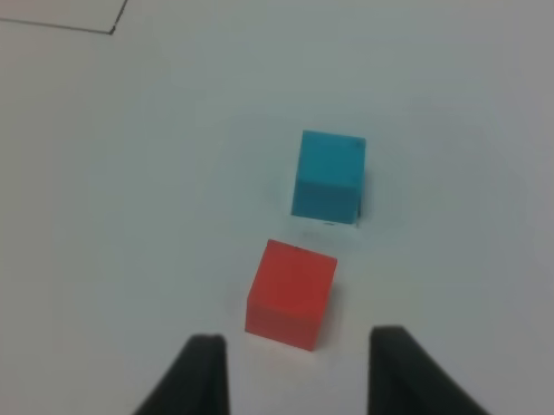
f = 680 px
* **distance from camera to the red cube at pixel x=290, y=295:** 36.4 cm
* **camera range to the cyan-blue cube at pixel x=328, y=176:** 41.0 cm
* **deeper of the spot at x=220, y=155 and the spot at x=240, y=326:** The spot at x=220, y=155
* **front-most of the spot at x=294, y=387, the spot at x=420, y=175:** The spot at x=294, y=387
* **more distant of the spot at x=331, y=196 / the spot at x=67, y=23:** The spot at x=67, y=23
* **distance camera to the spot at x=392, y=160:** 47.6 cm
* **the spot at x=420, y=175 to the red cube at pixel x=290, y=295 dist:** 15.6 cm
